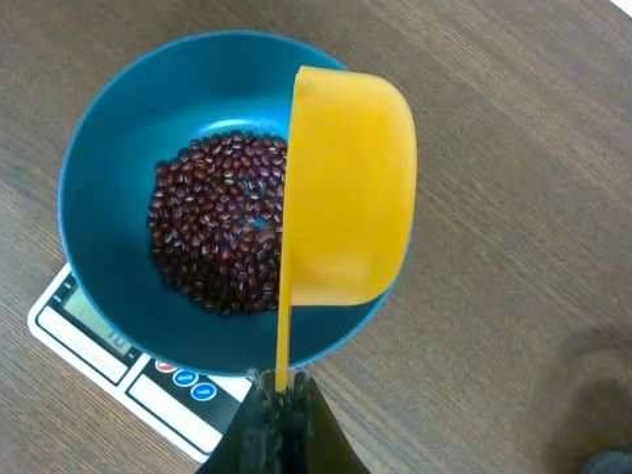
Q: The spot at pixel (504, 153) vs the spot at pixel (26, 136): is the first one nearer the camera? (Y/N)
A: N
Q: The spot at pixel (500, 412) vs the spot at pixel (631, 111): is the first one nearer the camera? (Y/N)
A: Y
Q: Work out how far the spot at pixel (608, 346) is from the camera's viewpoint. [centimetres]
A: 33.3
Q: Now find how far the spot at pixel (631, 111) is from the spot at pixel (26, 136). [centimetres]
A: 47.0
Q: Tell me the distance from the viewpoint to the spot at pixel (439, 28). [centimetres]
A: 34.7
